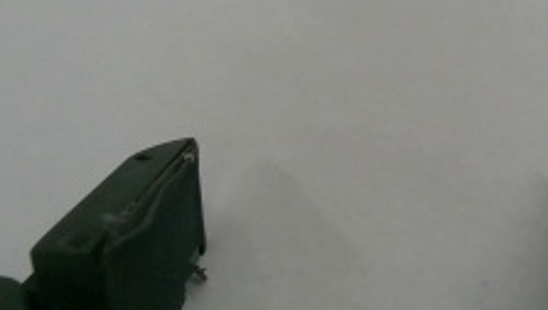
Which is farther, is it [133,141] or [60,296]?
[133,141]

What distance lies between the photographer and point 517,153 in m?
0.108

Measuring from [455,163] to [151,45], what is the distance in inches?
3.04

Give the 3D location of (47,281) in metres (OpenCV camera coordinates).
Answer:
(-0.024, 0.014, 0.063)

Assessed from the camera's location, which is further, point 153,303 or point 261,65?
point 261,65

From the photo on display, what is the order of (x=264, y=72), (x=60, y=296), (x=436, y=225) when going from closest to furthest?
(x=60, y=296)
(x=436, y=225)
(x=264, y=72)

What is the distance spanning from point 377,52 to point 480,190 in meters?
0.041

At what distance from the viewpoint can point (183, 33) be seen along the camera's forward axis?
0.134 meters

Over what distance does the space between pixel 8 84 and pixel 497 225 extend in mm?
114

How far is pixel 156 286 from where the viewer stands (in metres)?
0.074

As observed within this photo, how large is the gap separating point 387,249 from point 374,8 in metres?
0.062

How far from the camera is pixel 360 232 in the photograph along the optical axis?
0.345 feet

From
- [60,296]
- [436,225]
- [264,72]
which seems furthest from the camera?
[264,72]

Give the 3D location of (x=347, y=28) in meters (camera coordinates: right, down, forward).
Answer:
(0.018, -0.031, 0.129)

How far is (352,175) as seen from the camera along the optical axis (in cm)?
11.1

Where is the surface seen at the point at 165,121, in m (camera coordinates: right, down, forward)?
(-0.023, -0.007, 0.123)

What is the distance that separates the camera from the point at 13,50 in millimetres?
138

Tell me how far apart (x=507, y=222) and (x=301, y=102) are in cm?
5.1

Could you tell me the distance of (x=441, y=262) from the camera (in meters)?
0.100

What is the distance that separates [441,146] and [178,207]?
0.192 feet

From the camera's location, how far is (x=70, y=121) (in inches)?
4.97

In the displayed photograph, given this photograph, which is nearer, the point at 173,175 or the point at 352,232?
the point at 173,175

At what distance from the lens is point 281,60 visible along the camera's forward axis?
0.127 meters
